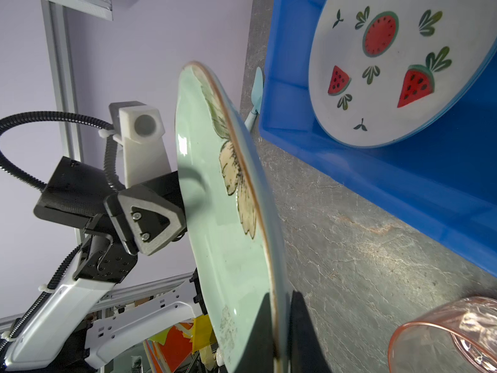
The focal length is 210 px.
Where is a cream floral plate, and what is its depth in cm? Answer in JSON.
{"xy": [400, 56], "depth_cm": 20.1}
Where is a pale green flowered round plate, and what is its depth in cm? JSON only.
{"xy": [234, 227], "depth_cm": 15.7}
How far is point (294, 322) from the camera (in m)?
0.074
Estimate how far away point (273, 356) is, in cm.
6.2
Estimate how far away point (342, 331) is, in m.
0.322
